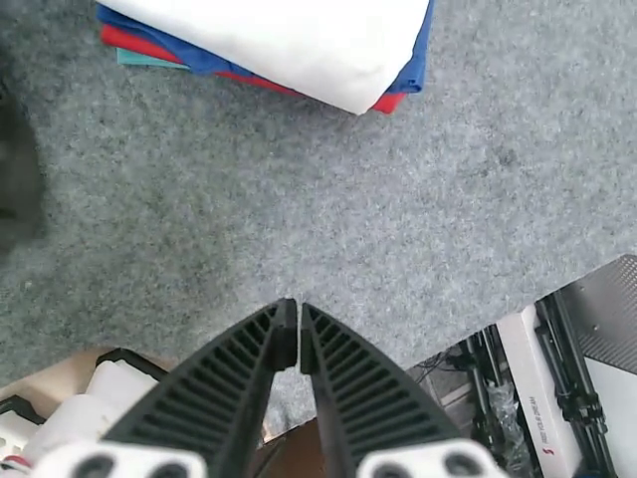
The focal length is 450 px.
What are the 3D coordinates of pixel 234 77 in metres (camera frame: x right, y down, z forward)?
(-0.049, -0.085, 0.235)

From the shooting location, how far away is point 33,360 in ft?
0.731

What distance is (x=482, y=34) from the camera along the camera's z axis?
28.0 centimetres

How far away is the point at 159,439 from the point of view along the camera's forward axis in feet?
0.259

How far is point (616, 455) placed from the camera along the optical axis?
110.7 centimetres

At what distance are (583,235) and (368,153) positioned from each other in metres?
0.174

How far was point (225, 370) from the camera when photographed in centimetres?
9.9

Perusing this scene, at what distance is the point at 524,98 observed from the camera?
294 mm

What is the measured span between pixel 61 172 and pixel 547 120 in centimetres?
29.2

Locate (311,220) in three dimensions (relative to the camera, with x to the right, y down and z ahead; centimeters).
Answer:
(-1.0, -1.1, 26.0)

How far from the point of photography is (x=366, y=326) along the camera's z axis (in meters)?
0.278

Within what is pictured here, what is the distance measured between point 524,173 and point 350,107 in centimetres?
16.0

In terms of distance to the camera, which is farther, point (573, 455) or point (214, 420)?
point (573, 455)

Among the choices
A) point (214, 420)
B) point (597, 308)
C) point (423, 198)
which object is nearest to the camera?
point (214, 420)

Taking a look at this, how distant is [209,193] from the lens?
24.1 cm

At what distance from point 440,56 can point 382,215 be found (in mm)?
102

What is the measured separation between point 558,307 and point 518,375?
0.210 meters

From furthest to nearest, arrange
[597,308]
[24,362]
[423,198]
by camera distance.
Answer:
1. [597,308]
2. [423,198]
3. [24,362]

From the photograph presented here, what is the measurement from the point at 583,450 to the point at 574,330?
0.347 meters

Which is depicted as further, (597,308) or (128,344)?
(597,308)

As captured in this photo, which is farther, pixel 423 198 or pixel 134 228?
pixel 423 198

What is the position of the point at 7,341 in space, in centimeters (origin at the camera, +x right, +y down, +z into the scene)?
(-15.7, 5.0, 22.0)

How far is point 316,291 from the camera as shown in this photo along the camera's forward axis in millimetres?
265
